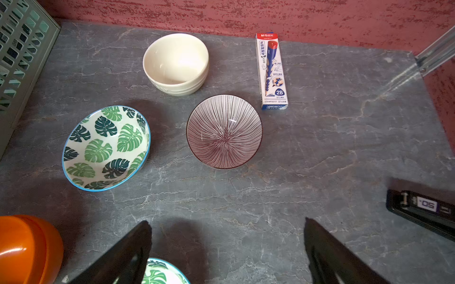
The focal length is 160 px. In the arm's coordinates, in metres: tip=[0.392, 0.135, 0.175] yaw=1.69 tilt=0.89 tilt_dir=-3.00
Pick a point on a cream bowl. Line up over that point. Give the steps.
Cream bowl: at (176, 56)
Where the gripper would land: (228, 222)
Error right in the image ≈ -0.105 m
Error up in the image ≈ 0.278 m
Image right, in the arm's axes = (cos(yaw), sin(yaw)) = (cos(1.69), sin(1.69)) = (-0.119, 0.993)
Image up, in the arm's axes = (-sin(yaw), cos(yaw)) = (-0.993, -0.119)
Move = error right × image right + error up × image up = -0.105 × (-0.119, 0.993) + 0.278 × (-0.993, -0.119) = (-0.264, -0.137) m
Goal = tip + move = (0.392, 0.135) + (-0.264, -0.137) = (0.128, -0.002) m
Distance to move = √((-0.264)² + (-0.137)²) = 0.297 m
Already lined up (within 0.02 m)? 0.297 ≥ 0.02, so no
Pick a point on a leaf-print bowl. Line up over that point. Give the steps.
Leaf-print bowl: at (106, 148)
Where the gripper would land: (228, 222)
Error right in the image ≈ -0.208 m
Error up in the image ≈ 0.103 m
Image right, in the arm's axes = (cos(yaw), sin(yaw)) = (cos(1.69), sin(1.69)) = (-0.119, 0.993)
Image up, in the arm's axes = (-sin(yaw), cos(yaw)) = (-0.993, -0.119)
Move = error right × image right + error up × image up = -0.208 × (-0.119, 0.993) + 0.103 × (-0.993, -0.119) = (-0.078, -0.219) m
Goal = tip + move = (0.392, 0.135) + (-0.078, -0.219) = (0.314, -0.084) m
Distance to move = √((-0.078)² + (-0.219)²) = 0.232 m
Already lined up (within 0.02 m)? 0.232 ≥ 0.02, so no
